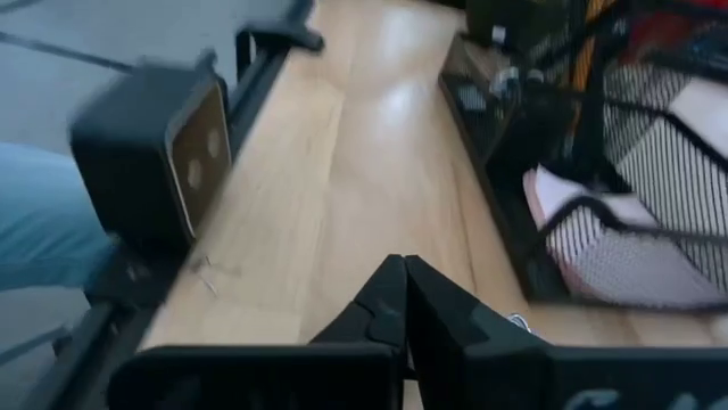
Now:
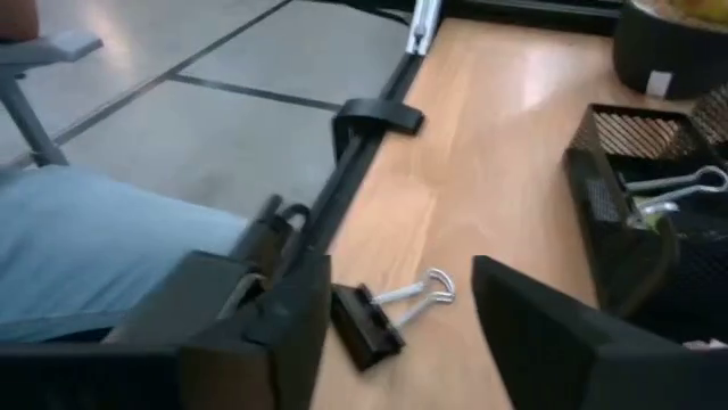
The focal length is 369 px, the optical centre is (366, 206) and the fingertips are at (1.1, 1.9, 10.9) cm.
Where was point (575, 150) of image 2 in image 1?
[447, 71]
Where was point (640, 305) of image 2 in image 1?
[499, 147]
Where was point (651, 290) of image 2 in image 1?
[505, 131]
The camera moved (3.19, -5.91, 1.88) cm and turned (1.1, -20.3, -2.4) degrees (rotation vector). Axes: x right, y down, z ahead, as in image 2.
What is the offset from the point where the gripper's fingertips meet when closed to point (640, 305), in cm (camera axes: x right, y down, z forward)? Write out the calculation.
Match in image 1: (499, 147)
Lens distortion: small
Without the rotation = (499, 147) rotated by (-1.1, 20.3, 2.4) degrees = (679, 152)
Disparity in y = 152 − 305 = -153 px
Pixels from centre = 152 − 206 = -54 px
Depth = (focal length × move down − pixels from centre × move ahead) / disparity = (369 × (-5.91) − (-54) × 1.88) / (-153) = (-2180.79 − (-101.52)) / (-153) = -2079.27 / (-153) = 13.6 cm
Right of the camera ≈ 10.3 cm
Down from the camera ≈ 3.7 cm
Offset = (right, down, depth) − fingertips = (10.3, 3.7, 13.6) − (1.1, 1.9, 10.9) = (9.2, 1.8, 2.7) cm
If I closed now, would that point be between the fingertips? no
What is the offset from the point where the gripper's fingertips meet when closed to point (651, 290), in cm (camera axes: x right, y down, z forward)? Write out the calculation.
Match in image 1: (505, 131)
Lens distortion: small
Without the rotation = (505, 131) rotated by (-1.1, 20.3, 2.4) degrees = (689, 132)
Disparity in y = 132 − 290 = -158 px
Pixels from centre = 132 − 206 = -74 px
Depth = (focal length × move down − pixels from centre × move ahead) / disparity = (369 × (-5.91) − (-74) × 1.88) / (-158) = (-2180.79 − (-139.12)) / (-158) = -2041.67 / (-158) = 12.9 cm
Right of the camera ≈ 10.1 cm
Down from the camera ≈ 3.0 cm
Offset = (right, down, depth) − fingertips = (10.1, 3.0, 12.9) − (1.1, 1.9, 10.9) = (9.0, 1.1, 2.0) cm
If I closed now, would that point be between the fingertips? no
